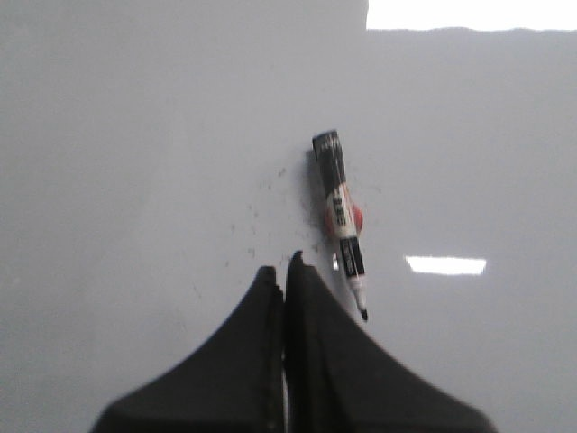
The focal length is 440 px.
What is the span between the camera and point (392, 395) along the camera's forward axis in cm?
6.4

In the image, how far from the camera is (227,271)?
346mm

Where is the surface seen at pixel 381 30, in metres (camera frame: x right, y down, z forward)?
(0.079, -0.143, 0.382)

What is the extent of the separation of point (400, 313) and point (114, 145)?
0.265m

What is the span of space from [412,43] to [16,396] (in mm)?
420

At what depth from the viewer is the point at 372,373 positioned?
0.234 feet

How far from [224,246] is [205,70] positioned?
15.1 cm

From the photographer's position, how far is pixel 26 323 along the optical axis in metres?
0.342

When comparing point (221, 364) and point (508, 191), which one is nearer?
point (221, 364)

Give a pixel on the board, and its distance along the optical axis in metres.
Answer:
(136, 135), 0.368 metres

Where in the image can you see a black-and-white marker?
[342, 217]

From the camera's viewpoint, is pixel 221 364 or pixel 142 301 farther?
pixel 142 301

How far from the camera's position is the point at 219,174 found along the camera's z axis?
36.1cm

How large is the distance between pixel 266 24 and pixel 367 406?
0.370 meters

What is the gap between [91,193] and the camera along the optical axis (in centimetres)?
35.9

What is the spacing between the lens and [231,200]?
357 mm

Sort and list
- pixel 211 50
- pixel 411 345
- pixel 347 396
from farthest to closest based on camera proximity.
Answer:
pixel 211 50 > pixel 411 345 > pixel 347 396

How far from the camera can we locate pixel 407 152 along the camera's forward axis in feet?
1.188

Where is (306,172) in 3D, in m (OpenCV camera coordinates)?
(0.014, -0.019, 0.360)
